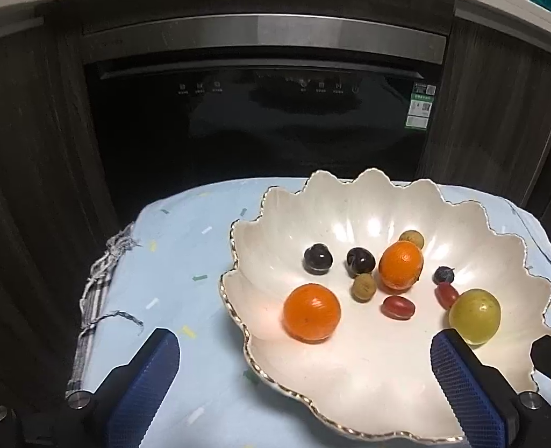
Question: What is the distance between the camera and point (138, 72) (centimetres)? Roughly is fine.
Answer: 44

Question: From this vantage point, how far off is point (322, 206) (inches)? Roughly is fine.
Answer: 13

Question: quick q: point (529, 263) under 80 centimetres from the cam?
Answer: Yes

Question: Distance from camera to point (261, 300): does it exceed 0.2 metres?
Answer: Yes

